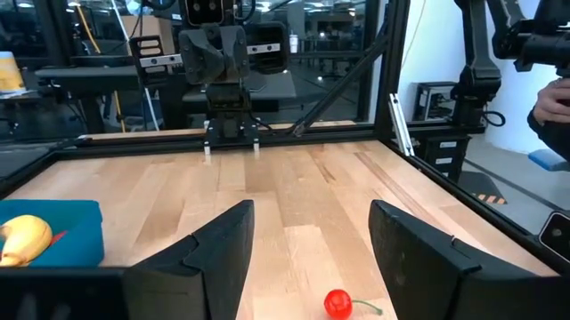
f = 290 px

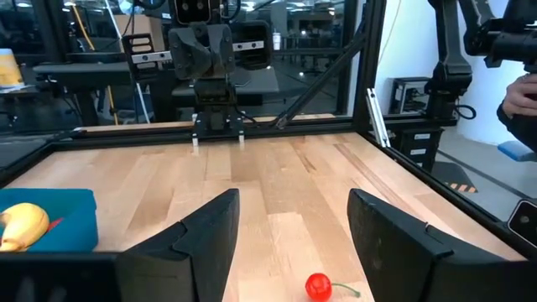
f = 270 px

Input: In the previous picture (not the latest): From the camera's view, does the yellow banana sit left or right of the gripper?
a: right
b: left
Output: b
